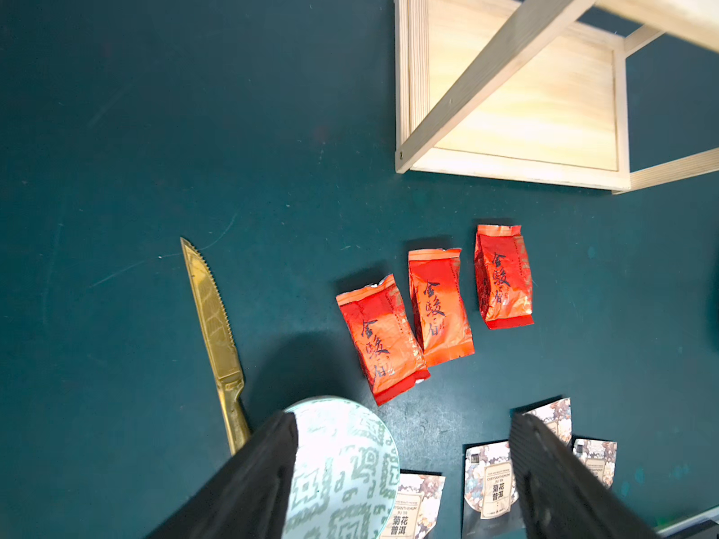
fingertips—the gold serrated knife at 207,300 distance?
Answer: 21 centimetres away.
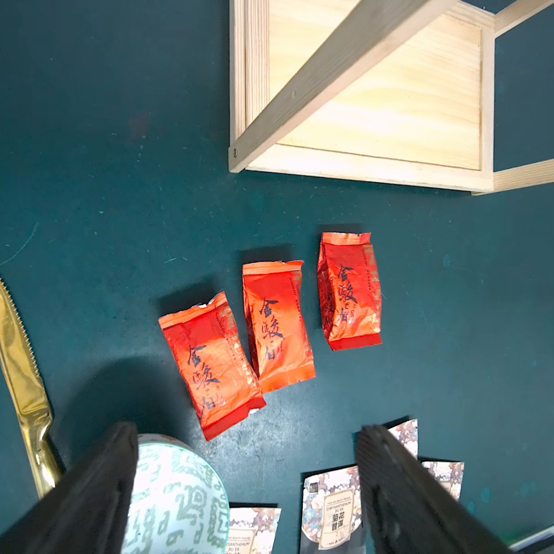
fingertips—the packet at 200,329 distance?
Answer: 15 centimetres away.
